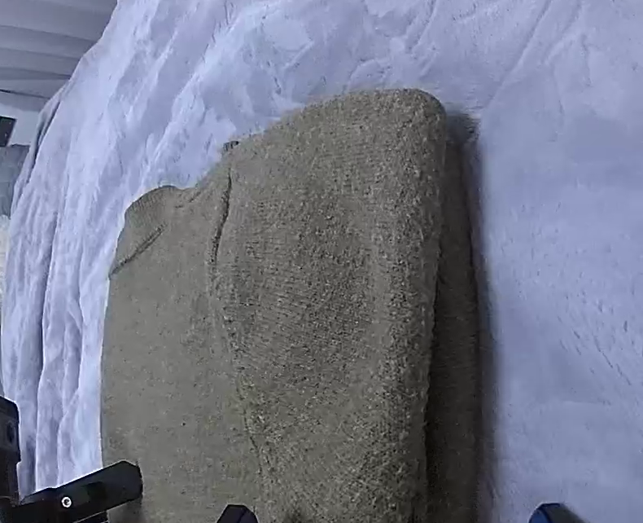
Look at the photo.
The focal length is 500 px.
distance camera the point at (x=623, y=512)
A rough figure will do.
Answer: 7 centimetres
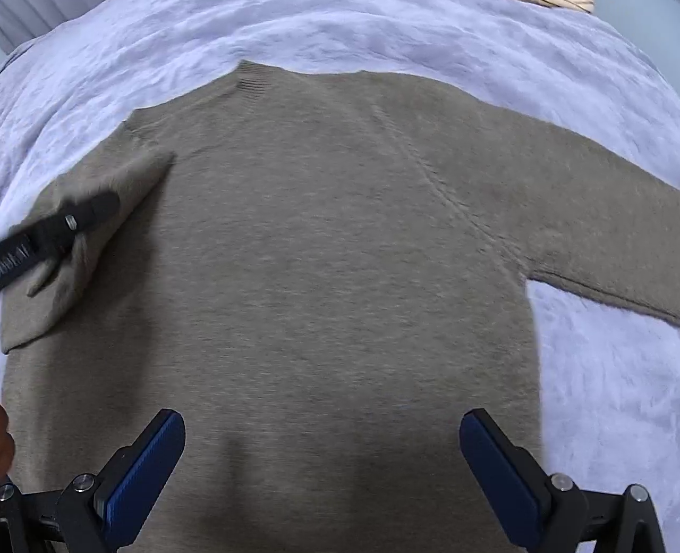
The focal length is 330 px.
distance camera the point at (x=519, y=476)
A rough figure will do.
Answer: 6 centimetres
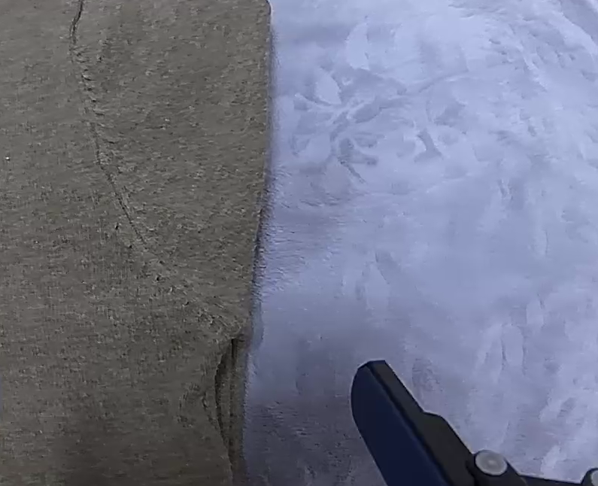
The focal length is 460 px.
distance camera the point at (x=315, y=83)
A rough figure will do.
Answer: 18 centimetres
